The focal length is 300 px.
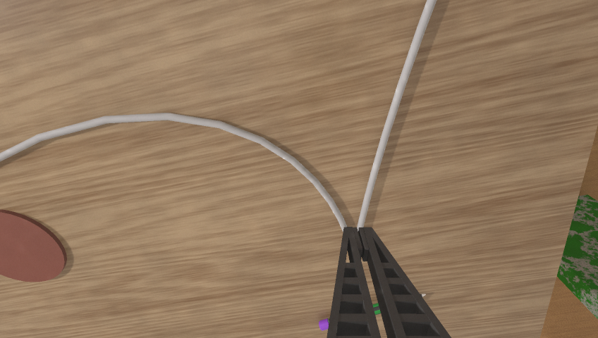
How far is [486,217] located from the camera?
29.5cm

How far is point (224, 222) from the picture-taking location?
0.977 feet

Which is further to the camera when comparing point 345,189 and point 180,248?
point 180,248

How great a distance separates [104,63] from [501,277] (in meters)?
0.443

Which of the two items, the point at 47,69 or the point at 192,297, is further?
the point at 192,297

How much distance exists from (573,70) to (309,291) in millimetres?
320

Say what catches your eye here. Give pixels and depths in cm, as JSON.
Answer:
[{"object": "coaster", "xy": [29, 249], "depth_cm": 31.1}]

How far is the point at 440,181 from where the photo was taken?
0.900ft

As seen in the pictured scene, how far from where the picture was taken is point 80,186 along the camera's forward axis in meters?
0.278

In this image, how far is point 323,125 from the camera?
9.77 inches

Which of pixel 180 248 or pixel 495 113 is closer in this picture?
pixel 495 113

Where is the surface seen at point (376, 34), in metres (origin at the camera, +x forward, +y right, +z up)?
(0.215, 0.057, 0.097)

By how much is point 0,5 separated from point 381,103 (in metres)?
0.283

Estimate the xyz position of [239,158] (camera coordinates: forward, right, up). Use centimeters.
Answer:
(26.3, -5.3, 1.0)

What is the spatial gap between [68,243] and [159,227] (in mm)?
104

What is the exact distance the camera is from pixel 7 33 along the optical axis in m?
0.215

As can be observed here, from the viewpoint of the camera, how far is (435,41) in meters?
0.217

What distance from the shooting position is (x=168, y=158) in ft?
0.863
